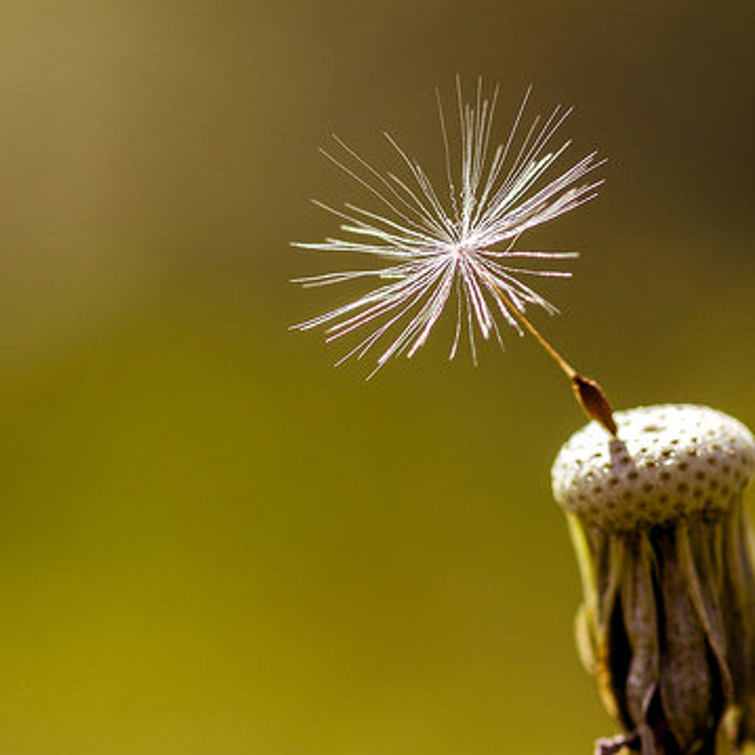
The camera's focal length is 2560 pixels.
Along the camera's viewing axis, the single dandelion seed is 11 centimetres out.
The actual distance between the single dandelion seed @ column 455, row 238 and the withered flower base @ column 678, row 613 is close to 3 centimetres.
Along the camera's viewing axis, the withered flower base is 10 centimetres out.
